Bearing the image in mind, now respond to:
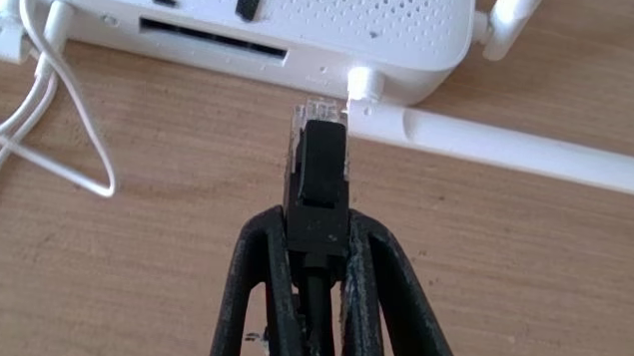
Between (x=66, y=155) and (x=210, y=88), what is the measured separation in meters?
0.064

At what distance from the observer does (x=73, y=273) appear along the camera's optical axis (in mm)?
235

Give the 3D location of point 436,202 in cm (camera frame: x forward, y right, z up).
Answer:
(27.4, 4.8, -1.1)

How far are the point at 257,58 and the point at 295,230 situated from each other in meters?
0.155

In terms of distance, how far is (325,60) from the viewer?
257 mm

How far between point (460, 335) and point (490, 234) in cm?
4.5

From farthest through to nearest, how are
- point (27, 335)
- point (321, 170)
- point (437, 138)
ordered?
point (437, 138), point (27, 335), point (321, 170)

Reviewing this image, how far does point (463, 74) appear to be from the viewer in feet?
0.978

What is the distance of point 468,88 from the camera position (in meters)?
0.296

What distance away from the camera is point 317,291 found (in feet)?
0.359

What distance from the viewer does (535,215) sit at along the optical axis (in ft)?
0.923

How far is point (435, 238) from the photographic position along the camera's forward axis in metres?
0.268

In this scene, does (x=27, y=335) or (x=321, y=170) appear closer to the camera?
(x=321, y=170)

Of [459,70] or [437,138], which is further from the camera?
[459,70]

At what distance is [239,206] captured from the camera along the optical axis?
0.833ft

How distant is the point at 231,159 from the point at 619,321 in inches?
6.74

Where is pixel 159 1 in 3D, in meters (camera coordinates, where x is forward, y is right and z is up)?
(0.240, -0.058, 0.063)

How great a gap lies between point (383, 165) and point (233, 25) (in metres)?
0.083

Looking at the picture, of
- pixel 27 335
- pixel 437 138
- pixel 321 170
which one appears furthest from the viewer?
pixel 437 138

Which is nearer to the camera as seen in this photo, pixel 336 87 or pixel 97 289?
pixel 97 289

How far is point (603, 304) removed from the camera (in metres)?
0.273

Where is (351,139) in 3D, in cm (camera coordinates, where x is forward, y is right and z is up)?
(27.8, 1.4, 1.6)

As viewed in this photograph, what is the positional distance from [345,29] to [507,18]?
67 mm
